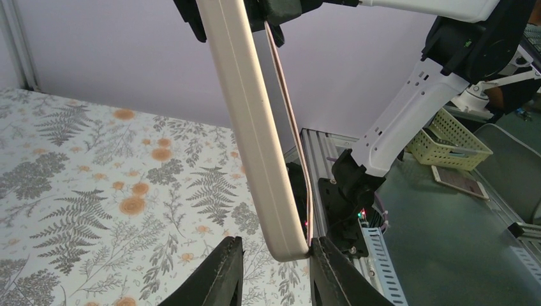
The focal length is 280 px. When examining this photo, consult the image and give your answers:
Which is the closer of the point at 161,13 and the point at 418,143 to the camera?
the point at 161,13

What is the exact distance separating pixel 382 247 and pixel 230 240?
54.3 centimetres

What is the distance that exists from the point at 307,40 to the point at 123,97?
507 millimetres

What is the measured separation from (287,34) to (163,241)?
0.522 metres

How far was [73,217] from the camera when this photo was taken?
44.1cm

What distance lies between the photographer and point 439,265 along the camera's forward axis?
21.54 inches

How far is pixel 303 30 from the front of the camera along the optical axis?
65.3 cm

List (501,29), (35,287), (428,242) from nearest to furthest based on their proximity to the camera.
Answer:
(501,29), (35,287), (428,242)

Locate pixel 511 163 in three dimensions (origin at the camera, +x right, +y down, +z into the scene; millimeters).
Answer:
(741, 35, 845)

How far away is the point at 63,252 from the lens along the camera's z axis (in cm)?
39.7

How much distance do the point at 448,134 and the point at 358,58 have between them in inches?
19.75

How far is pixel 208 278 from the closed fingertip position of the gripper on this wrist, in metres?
0.036

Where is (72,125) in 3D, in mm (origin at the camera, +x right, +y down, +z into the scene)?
(-439, -58, 602)

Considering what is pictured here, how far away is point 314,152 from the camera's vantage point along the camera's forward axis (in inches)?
29.47

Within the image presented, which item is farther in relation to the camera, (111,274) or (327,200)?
(327,200)

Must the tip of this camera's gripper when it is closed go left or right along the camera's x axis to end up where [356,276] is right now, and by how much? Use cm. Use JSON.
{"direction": "right", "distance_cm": 1.8}

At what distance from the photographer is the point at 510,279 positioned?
1.856ft

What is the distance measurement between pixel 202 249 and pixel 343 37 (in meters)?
0.568

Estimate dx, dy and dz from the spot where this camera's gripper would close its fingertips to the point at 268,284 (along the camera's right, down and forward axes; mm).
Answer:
(-6, 176, 343)

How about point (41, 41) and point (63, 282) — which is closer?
point (63, 282)

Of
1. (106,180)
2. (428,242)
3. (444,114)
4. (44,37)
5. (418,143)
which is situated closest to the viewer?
(106,180)

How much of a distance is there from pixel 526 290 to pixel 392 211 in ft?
0.941

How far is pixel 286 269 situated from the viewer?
46.5 cm

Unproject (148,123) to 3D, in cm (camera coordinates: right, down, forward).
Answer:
(-30.0, -6.9, 67.0)

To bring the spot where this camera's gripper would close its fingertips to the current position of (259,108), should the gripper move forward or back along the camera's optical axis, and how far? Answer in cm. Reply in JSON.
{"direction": "back", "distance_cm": 1.7}

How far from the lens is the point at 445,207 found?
69.8 cm

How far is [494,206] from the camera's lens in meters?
0.755
